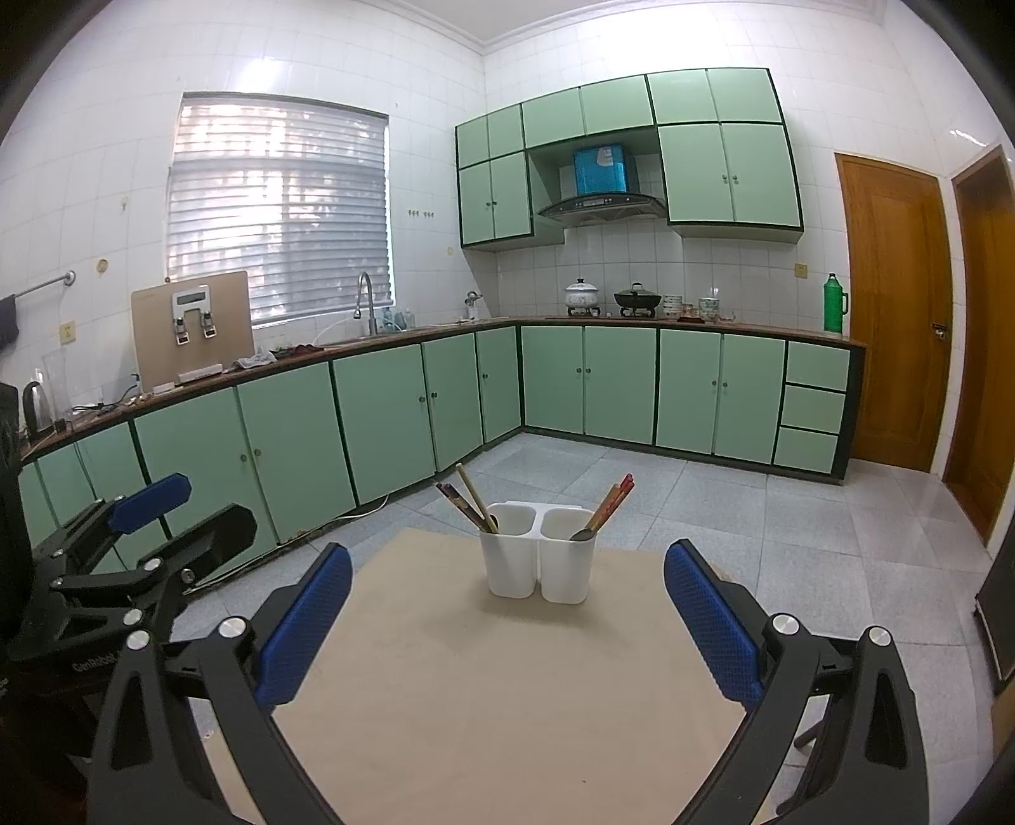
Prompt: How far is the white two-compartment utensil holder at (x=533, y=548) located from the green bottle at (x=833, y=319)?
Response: The estimated distance from the green bottle at (x=833, y=319) to the white two-compartment utensil holder at (x=533, y=548) is 217.3 cm.

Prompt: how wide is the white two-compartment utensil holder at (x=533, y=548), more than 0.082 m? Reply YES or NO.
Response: YES

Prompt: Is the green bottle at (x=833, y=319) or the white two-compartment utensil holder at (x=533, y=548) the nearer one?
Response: Of the green bottle at (x=833, y=319) and the white two-compartment utensil holder at (x=533, y=548), nearest the camera position is the white two-compartment utensil holder.

